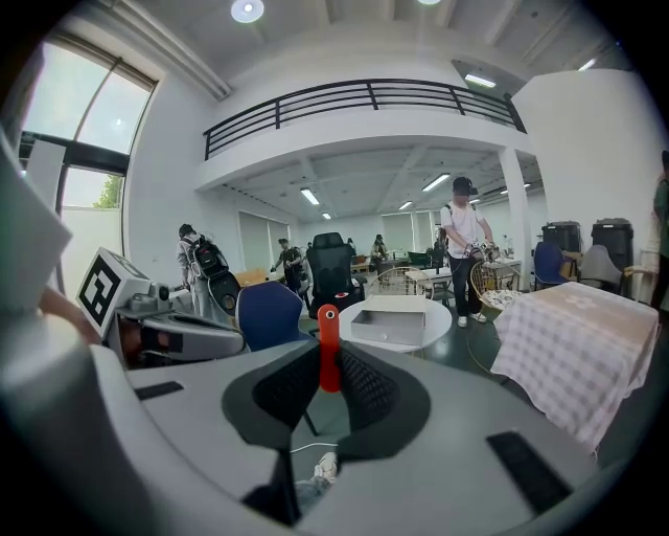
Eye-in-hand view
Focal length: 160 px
Which one's further back, the point at (415, 348) or the point at (230, 264)?
A. the point at (415, 348) B. the point at (230, 264)
B

How far are the point at (386, 259) and the point at (420, 144) from each other?
A. 151 centimeters B. 40 centimeters C. 78 centimeters D. 291 centimeters
D

Ranking the point at (420, 144) and the point at (377, 180) by distance from the camera, which comes out farther?
A. the point at (420, 144) B. the point at (377, 180)
B

whether the point at (394, 176) is farther from the viewer than the point at (386, 259)
A. No B. Yes
A

